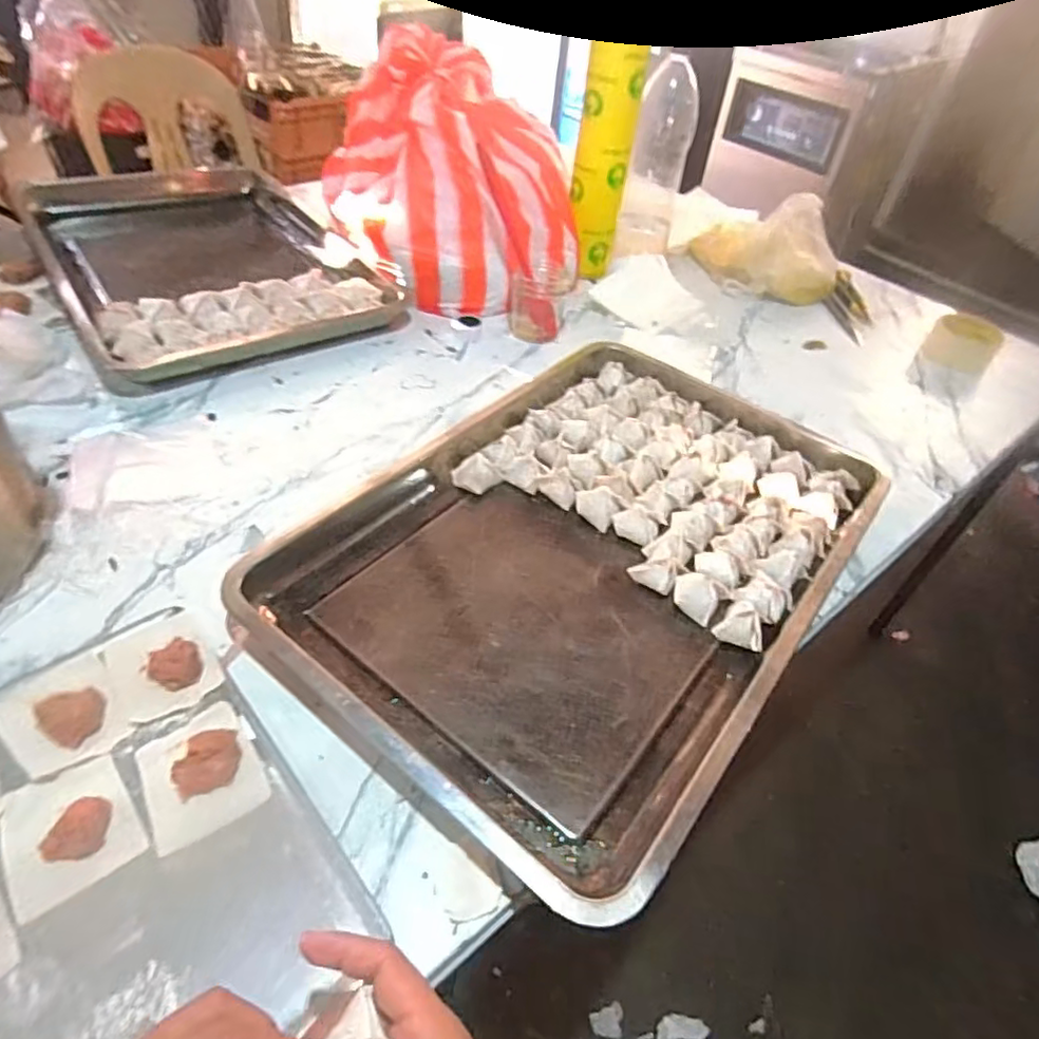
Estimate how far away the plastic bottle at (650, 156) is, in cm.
104.5
